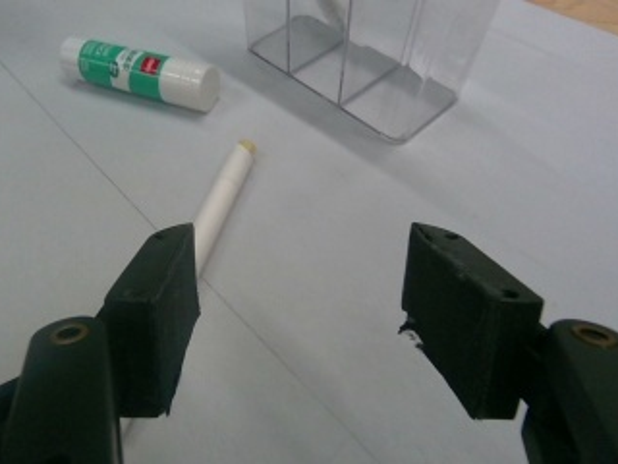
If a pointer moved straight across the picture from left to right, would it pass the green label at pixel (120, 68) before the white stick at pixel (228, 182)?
yes
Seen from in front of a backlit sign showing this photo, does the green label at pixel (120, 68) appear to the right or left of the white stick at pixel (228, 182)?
left
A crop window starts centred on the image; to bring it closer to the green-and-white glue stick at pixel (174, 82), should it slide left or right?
left
